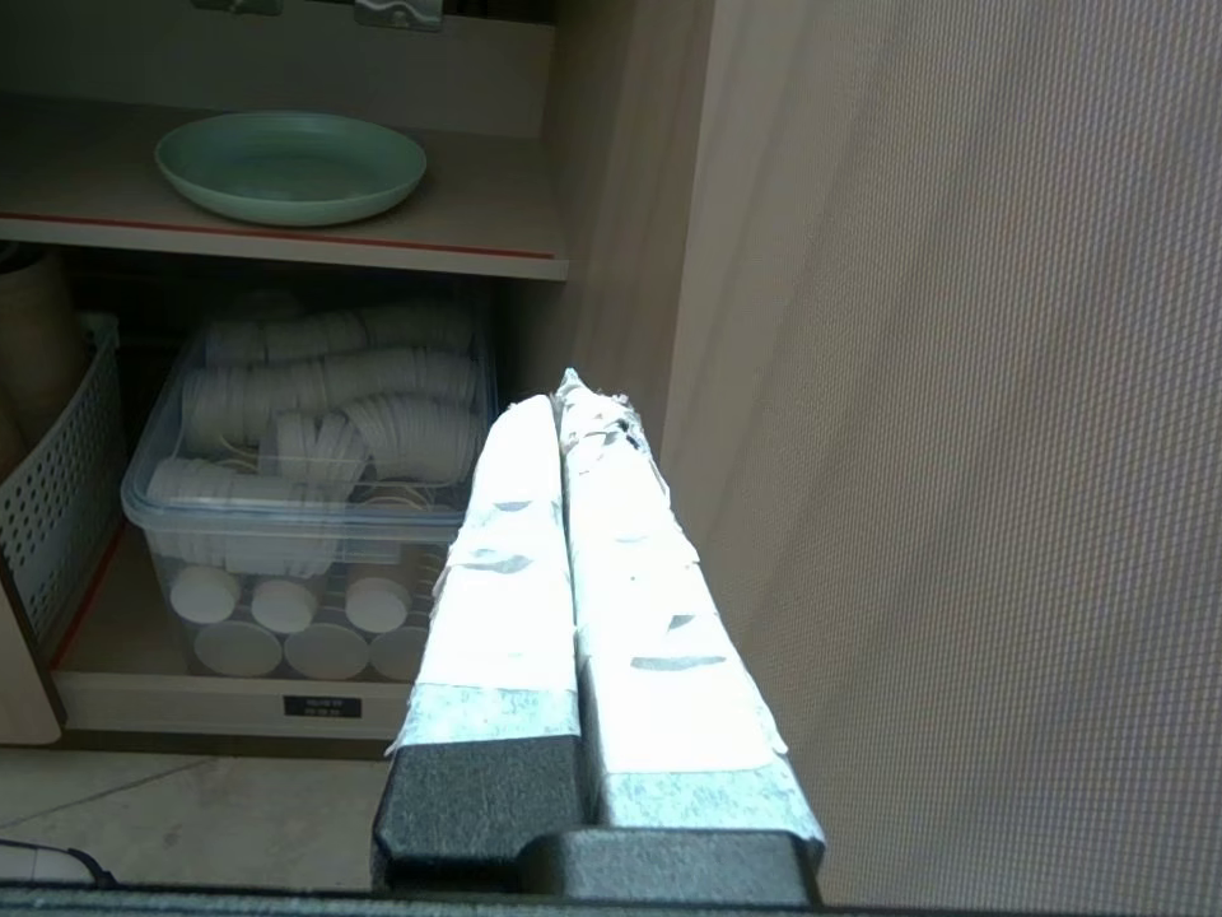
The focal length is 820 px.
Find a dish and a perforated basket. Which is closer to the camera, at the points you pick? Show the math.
Dish: pixel (292, 163), depth ≈ 68.2 cm
Perforated basket: pixel (55, 471), depth ≈ 76.1 cm
Compare the depths: 68.2 < 76.1
Answer: dish
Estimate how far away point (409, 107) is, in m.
0.786
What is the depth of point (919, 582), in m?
0.201
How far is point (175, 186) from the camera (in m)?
0.578
